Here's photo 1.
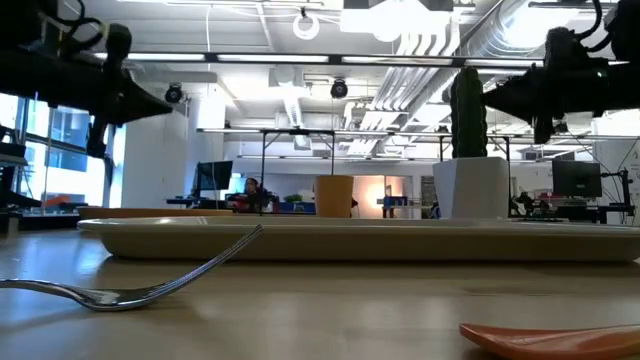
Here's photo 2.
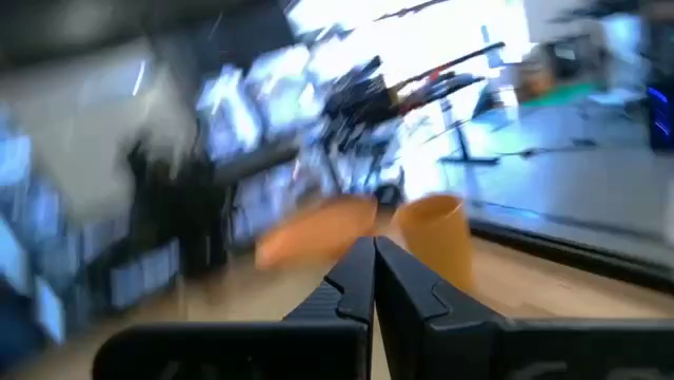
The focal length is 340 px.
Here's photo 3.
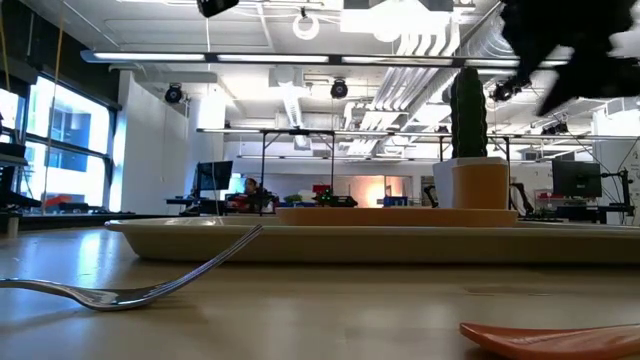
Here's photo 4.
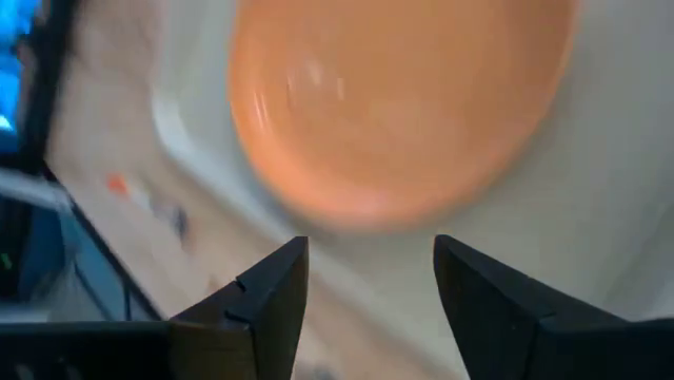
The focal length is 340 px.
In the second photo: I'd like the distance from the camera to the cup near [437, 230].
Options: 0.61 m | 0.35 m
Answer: 0.35 m
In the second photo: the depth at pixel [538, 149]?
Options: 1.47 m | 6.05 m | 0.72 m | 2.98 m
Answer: 2.98 m
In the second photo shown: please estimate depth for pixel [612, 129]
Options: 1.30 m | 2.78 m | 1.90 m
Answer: 2.78 m
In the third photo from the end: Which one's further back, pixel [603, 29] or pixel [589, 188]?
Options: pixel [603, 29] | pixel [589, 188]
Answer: pixel [603, 29]
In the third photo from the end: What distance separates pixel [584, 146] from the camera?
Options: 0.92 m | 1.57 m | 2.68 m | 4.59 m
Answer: 2.68 m
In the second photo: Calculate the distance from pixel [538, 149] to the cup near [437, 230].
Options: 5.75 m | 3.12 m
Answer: 3.12 m
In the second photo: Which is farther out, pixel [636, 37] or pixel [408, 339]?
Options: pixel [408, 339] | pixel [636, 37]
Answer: pixel [636, 37]
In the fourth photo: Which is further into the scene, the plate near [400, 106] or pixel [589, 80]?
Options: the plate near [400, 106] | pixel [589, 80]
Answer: the plate near [400, 106]
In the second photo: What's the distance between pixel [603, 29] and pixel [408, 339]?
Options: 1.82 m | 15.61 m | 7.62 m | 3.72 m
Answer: 3.72 m
